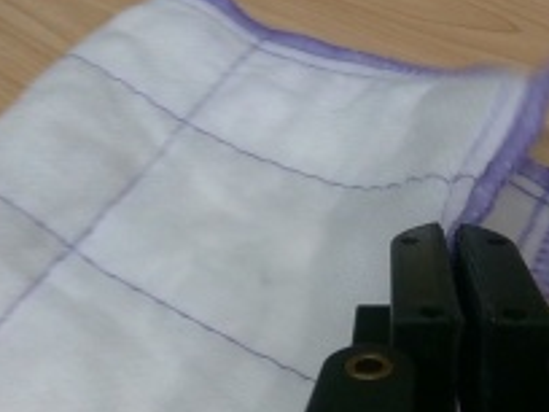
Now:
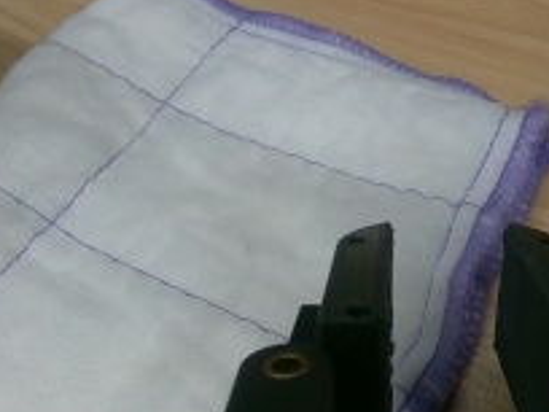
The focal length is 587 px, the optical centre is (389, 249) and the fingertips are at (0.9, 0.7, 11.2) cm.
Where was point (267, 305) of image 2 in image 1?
[285, 340]
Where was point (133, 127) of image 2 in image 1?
[153, 147]
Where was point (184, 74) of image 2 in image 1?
[205, 92]
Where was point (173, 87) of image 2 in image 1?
[194, 105]
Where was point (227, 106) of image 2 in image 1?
[248, 126]
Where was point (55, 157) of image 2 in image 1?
[76, 178]
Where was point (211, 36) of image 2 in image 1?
[232, 54]
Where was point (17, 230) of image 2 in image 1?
[38, 254]
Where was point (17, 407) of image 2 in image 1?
out of view
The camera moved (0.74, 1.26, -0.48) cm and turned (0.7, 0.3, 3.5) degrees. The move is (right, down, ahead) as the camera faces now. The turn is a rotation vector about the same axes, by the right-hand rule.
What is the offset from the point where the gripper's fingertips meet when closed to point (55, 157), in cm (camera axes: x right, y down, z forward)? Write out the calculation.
Same point in image 1: (76, 178)
Lens distortion: small
Corrected for the turn = (76, 178) rotated by (-0.7, -0.3, -3.5) degrees = (69, 204)
Parallax in y = 204 - 157 = 47 px
Pixels from centre = 204 - 249 = -45 px
Depth = (focal length * move down - pixels from centre * move ahead) / parallax = (587 * 1.26 - (-45) * (-0.48)) / 47 = (739.62 - 21.6) / 47 = 718.02 / 47 = 15.3 cm
Right of the camera = (x - centre x) * depth / focal length = (55 - 389) * 15.3 / 587 = -8.7 cm
Down from the camera = (y - centre y) * depth / focal length = (157 - 249) * 15.3 / 587 = -2.4 cm
From the fingertips = (right, down, depth) - fingertips = (-8.7, -2.4, 15.3) - (0.9, 0.7, 11.2) = (-9.6, -3.1, 4.1) cm
Is that point where the fingertips would close? no
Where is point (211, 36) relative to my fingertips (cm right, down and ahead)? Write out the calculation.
Same point in image 1: (232, 54)
Lens distortion: small
Corrected for the turn = (232, 54) rotated by (-0.7, -0.3, -3.5) degrees = (218, 72)
Parallax in y = 72 - 36 = 36 px
Pixels from centre = 72 - 249 = -177 px
Depth = (focal length * move down - pixels from centre * move ahead) / parallax = (587 * 1.26 - (-177) * (-0.48)) / 36 = (739.62 - 84.96) / 36 = 654.66 / 36 = 18.2 cm
Right of the camera = (x - centre x) * depth / focal length = (211 - 389) * 18.2 / 587 = -5.5 cm
Down from the camera = (y - centre y) * depth / focal length = (36 - 249) * 18.2 / 587 = -6.6 cm
From the fingertips = (right, down, depth) - fingertips = (-5.5, -6.6, 18.2) - (0.9, 0.7, 11.2) = (-6.4, -7.3, 7.0) cm
Is that point where the fingertips would close? no
